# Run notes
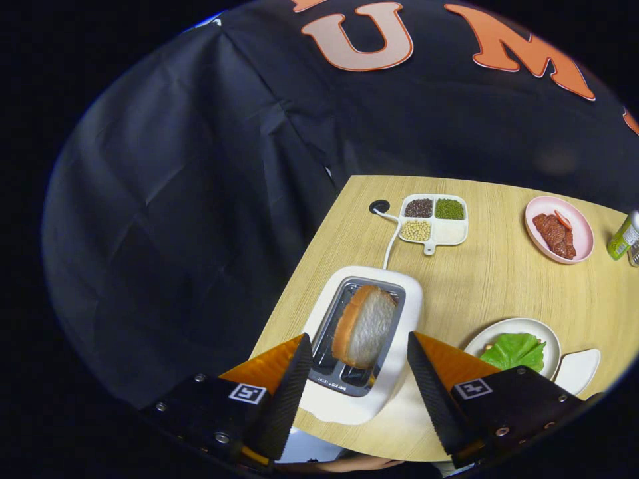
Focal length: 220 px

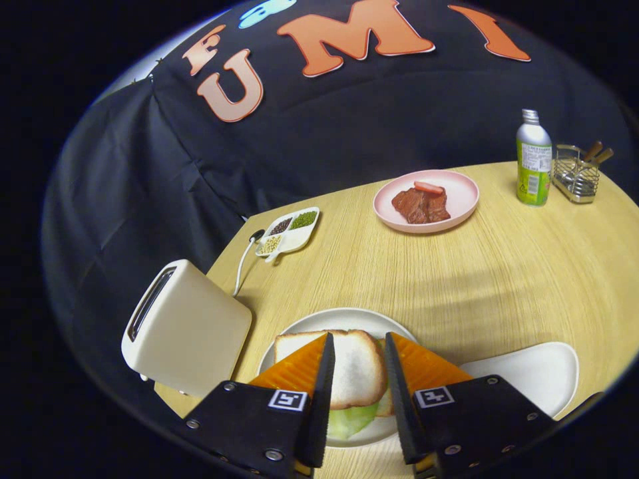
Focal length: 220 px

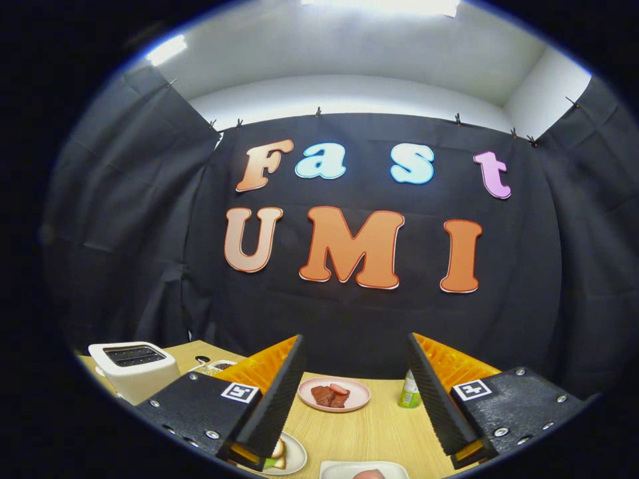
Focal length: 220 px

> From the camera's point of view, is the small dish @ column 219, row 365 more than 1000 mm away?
no
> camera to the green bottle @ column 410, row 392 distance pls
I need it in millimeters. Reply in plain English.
I'd estimate 354 mm.
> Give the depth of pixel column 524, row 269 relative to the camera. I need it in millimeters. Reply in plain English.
It's roughly 568 mm from the lens.
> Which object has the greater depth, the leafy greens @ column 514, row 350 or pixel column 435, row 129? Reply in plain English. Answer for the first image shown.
Probably pixel column 435, row 129.
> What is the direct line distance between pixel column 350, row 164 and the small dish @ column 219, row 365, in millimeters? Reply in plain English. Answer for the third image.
That's roughly 1019 mm.
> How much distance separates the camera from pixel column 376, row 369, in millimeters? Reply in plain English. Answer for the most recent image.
It's 637 mm away.
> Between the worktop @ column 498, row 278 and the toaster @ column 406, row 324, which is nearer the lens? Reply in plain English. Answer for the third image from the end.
The toaster sits closer.
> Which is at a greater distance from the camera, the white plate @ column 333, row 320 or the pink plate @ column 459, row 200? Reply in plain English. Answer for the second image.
The pink plate is the more distant one.
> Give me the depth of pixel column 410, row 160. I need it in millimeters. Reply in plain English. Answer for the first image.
661 mm from the camera.
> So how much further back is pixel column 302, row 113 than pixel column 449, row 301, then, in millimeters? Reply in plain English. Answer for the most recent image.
by 578 mm
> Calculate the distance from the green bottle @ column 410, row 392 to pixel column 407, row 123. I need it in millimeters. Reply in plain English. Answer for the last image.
Roughly 1268 mm in a straight line.
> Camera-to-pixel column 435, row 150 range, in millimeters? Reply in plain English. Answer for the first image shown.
Roughly 560 mm.
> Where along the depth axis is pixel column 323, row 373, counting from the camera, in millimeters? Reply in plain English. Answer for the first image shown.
It's 194 mm away.
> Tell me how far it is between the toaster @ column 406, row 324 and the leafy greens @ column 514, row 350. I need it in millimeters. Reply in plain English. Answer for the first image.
Just about 231 mm.
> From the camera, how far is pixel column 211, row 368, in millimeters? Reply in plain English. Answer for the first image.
About 667 mm.
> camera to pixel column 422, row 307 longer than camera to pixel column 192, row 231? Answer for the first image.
no
